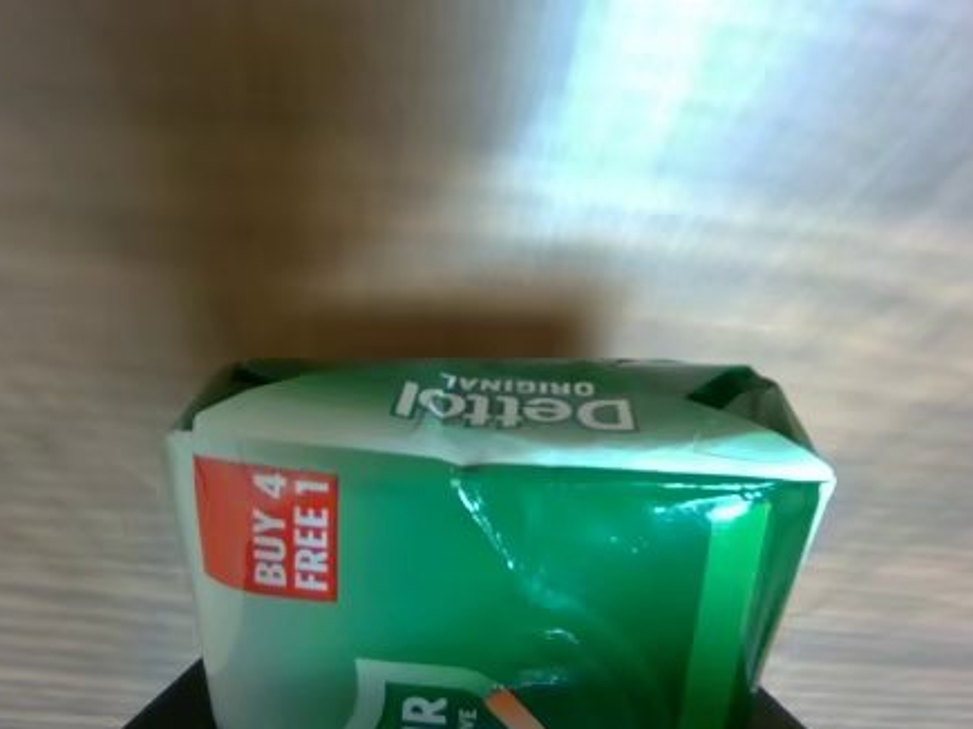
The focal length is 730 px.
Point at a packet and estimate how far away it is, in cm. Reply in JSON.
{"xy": [502, 535], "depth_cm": 5.7}
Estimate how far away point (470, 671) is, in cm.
6.1
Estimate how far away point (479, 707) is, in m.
0.062
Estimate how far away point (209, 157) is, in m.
0.092
